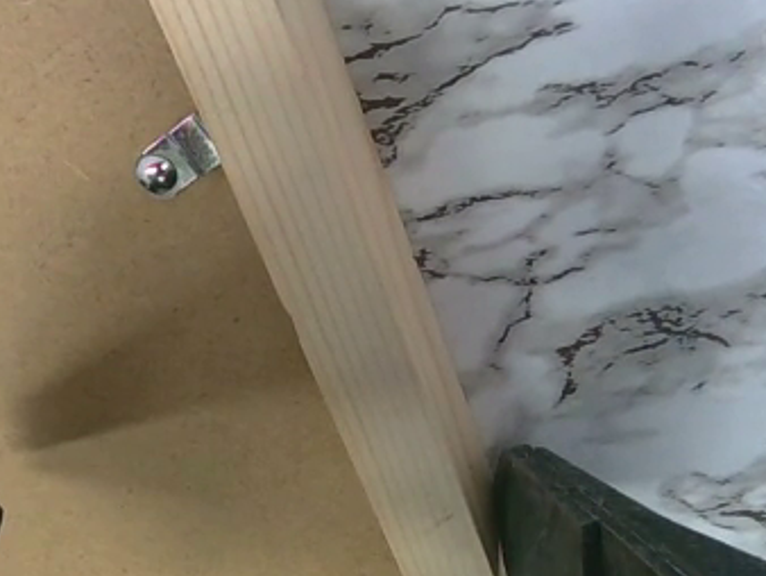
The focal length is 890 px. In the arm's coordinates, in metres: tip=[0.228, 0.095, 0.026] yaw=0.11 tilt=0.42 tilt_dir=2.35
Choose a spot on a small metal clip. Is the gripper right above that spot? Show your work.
Small metal clip: at (177, 157)
Where the gripper would land: (264, 423)
Gap right in the image: about -0.013 m
Gap up in the image: about 0.049 m
Image right, in the arm's axes = (cos(yaw), sin(yaw)) = (cos(0.11), sin(0.11)) = (0.994, 0.110)
Image up, in the arm's axes = (-sin(yaw), cos(yaw)) = (-0.110, 0.994)
Move = gap right * image right + gap up * image up = -0.013 * (0.994, 0.110) + 0.049 * (-0.110, 0.994) = (-0.018, 0.047) m
Target = tip + move = (0.228, 0.095) + (-0.018, 0.047) = (0.210, 0.142) m
Length of the move = sqrt((-0.018)^2 + 0.047^2) = 0.050 m
Lined up (within 0.02 m)? 0.050 >= 0.02, so no
